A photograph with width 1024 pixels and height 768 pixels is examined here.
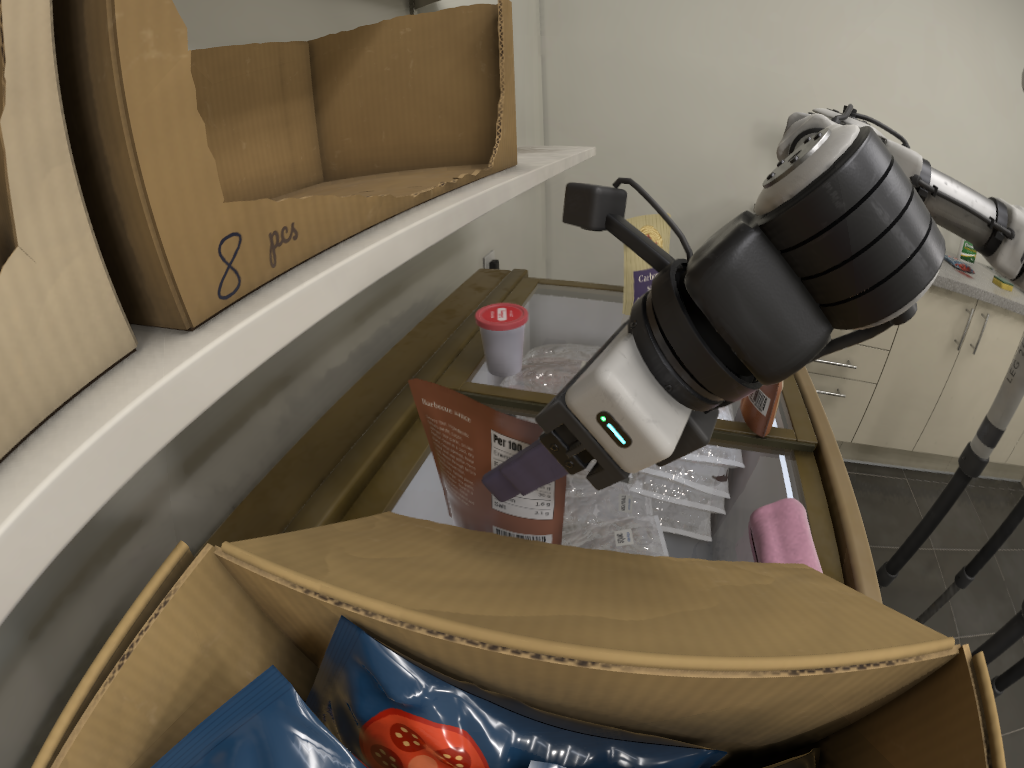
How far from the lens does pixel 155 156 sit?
0.335 ft

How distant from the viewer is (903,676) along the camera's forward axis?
10.1cm

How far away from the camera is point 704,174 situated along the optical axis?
5.296 feet

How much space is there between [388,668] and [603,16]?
81.44 inches

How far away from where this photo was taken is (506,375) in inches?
24.60

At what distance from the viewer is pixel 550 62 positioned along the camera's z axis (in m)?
1.540

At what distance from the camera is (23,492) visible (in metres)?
0.065

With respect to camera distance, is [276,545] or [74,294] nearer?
[74,294]

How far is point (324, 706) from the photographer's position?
0.557ft

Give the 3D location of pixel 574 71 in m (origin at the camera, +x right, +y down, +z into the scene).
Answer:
(0.263, -1.315, 1.536)

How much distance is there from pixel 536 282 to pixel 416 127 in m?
0.498

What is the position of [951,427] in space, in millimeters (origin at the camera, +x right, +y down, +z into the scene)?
(1844, 183, 1203)

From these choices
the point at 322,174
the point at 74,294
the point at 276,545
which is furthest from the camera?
the point at 322,174

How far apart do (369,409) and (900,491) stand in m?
2.054

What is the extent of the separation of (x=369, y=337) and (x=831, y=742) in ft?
2.843

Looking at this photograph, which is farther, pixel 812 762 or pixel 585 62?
pixel 585 62

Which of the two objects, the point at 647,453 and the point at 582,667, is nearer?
the point at 582,667

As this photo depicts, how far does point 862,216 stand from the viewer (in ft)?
0.341

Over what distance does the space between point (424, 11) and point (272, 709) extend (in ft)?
3.708

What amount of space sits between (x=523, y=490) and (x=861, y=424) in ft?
5.841

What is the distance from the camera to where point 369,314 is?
809 millimetres

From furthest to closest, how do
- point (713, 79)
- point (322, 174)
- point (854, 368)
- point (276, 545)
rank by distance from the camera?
point (713, 79) → point (854, 368) → point (322, 174) → point (276, 545)

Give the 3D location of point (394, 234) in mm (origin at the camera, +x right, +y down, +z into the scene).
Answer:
(-64, -81, 227)
